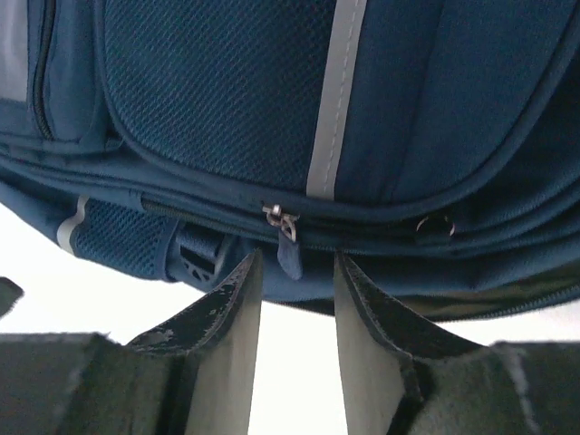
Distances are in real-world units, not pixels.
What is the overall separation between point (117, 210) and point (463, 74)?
0.171 metres

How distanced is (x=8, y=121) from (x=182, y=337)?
0.598 ft

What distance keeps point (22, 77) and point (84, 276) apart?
173mm

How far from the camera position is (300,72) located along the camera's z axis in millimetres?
121

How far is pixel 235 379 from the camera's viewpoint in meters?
0.082

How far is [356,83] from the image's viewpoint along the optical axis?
11.7cm

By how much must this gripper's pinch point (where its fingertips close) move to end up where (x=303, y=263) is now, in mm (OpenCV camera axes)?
(2, 2, 13)

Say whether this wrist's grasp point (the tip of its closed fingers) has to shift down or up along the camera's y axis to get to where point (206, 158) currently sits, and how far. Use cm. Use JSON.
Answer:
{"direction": "up", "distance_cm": 3.9}

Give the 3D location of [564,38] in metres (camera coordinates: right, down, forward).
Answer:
(0.076, -0.050, 0.105)

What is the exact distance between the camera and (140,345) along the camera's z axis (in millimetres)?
69

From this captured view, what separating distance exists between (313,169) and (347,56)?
1.47 inches

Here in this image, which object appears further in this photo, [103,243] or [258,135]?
[103,243]

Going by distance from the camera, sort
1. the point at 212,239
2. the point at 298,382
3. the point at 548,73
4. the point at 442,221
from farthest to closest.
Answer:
the point at 298,382 → the point at 212,239 → the point at 442,221 → the point at 548,73

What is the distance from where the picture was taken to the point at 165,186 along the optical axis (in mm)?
164

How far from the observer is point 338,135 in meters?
0.125

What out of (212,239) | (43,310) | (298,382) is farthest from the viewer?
(43,310)

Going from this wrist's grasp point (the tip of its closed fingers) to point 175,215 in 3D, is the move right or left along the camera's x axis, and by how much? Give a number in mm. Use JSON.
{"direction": "left", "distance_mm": 53}

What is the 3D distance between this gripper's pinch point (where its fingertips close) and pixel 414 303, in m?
0.060

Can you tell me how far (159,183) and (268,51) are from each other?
0.075 m

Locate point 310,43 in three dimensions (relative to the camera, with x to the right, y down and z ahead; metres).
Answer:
(0.006, -0.052, 0.117)

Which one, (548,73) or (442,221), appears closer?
(548,73)

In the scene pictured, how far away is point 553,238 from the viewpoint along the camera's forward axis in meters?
0.136

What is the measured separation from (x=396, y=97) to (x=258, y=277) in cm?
7.2

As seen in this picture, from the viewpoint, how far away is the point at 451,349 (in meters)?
0.065

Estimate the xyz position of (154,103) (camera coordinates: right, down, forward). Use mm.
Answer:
(-50, -42, 145)

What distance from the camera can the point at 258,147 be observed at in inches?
5.31

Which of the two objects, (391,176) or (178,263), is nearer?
(391,176)
